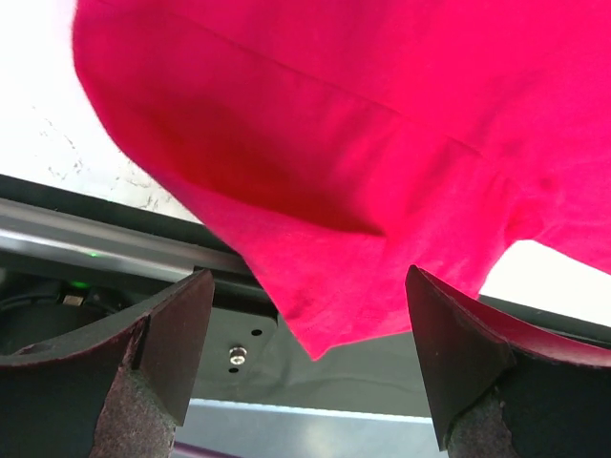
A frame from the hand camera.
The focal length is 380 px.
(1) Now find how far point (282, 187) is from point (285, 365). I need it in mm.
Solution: 135
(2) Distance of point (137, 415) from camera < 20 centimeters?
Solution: Yes
